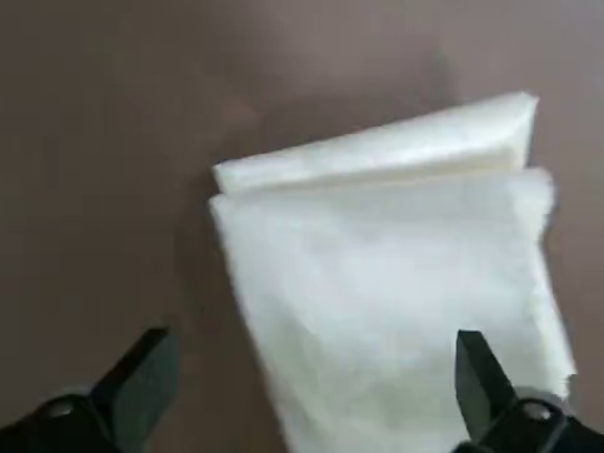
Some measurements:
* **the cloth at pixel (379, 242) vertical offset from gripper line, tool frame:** 11 mm up.
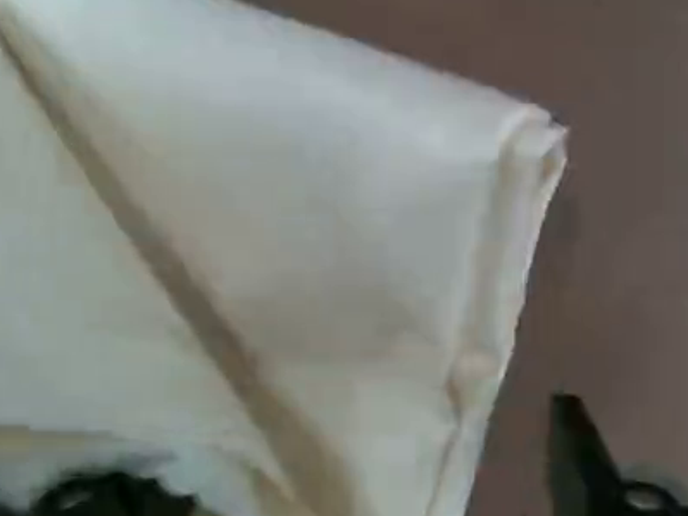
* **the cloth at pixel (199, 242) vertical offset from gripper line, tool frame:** 41 mm up.
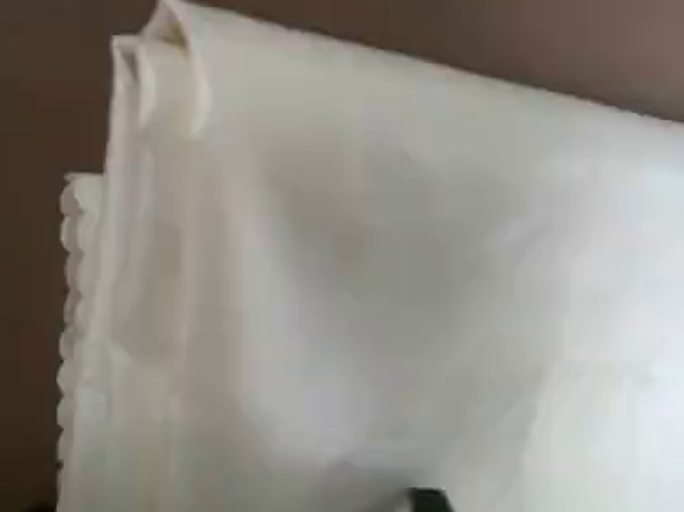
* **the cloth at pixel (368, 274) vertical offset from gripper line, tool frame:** 55 mm up.
